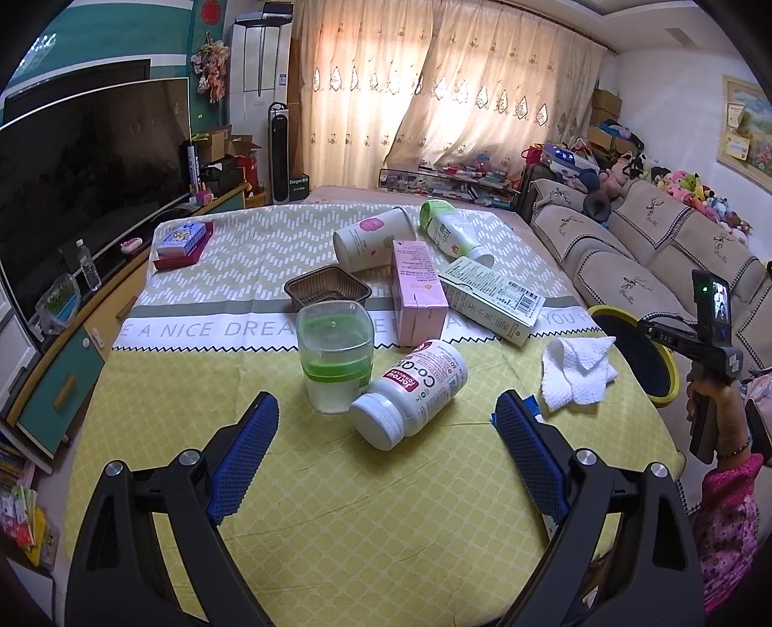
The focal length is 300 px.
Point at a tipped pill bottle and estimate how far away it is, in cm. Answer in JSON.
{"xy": [411, 391], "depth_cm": 18.1}
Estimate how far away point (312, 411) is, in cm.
21.1
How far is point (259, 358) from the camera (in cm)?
24.4
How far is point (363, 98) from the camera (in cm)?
218.1
